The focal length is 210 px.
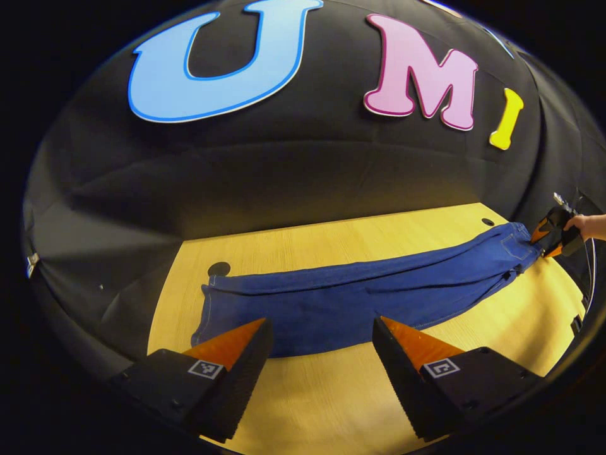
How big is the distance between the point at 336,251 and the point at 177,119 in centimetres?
42.6

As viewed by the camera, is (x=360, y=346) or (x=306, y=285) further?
(x=306, y=285)

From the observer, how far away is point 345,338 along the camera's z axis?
0.843 ft

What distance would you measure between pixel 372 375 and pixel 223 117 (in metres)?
0.486

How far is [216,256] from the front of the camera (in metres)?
0.437

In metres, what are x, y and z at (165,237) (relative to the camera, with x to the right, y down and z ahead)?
(-0.348, 0.027, 0.424)

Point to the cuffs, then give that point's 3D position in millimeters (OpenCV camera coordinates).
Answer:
(206, 309), at (-179, 167, 310)

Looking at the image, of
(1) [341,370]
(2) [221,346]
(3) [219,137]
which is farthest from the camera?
(3) [219,137]

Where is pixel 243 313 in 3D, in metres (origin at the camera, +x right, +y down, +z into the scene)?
(-0.105, 0.166, 0.308)

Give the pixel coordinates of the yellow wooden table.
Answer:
(361,411)

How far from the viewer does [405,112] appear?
294 mm

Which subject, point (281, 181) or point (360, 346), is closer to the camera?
point (360, 346)

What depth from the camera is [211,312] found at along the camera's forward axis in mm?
306

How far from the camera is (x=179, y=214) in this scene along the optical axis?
38.9 cm

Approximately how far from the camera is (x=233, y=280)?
36.6 centimetres

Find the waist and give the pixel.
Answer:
(519, 240)

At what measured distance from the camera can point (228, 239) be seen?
1.593 ft

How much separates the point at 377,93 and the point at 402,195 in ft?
1.017

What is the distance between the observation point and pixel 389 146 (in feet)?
1.169

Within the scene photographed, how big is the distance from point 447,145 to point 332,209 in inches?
13.89
